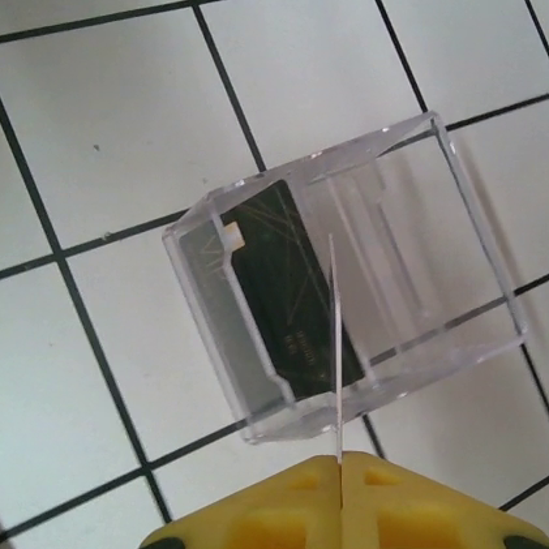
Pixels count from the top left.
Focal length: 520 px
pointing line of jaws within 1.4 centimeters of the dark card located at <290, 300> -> no
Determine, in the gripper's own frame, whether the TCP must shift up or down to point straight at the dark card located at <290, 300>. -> down
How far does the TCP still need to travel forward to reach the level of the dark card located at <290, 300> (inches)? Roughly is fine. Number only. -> 5
